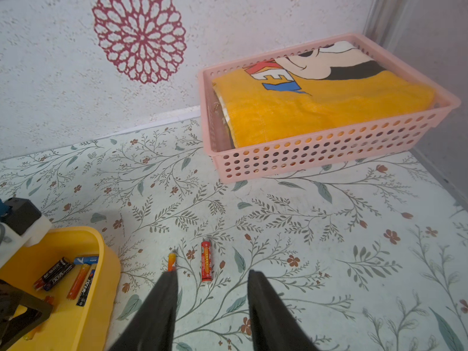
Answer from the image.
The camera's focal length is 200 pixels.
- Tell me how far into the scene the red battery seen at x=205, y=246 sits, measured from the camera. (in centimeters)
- About 27.4 centimeters.
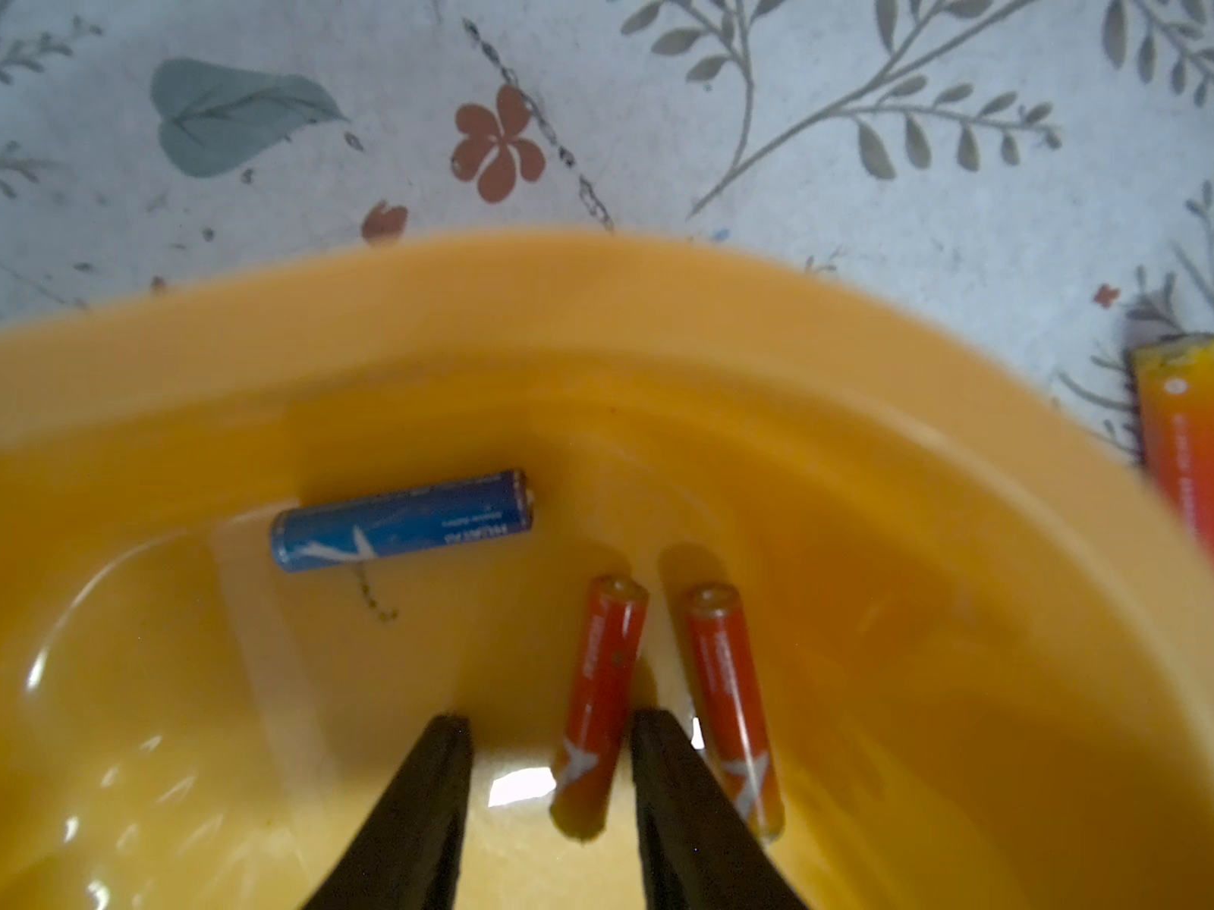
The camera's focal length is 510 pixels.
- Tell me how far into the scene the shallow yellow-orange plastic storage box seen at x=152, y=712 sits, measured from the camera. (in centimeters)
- About 9.1 centimeters.
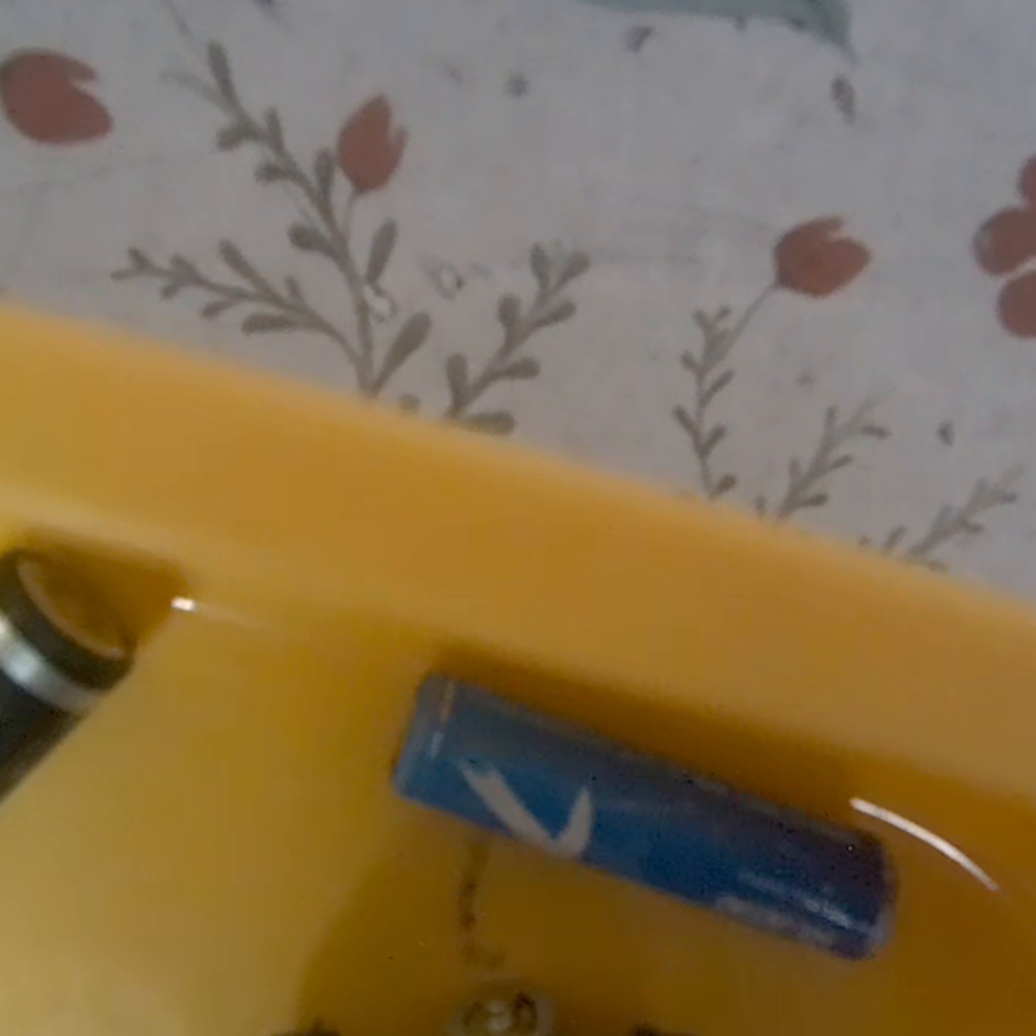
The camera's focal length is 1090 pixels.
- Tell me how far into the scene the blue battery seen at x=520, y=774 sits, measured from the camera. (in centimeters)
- About 9.0 centimeters.
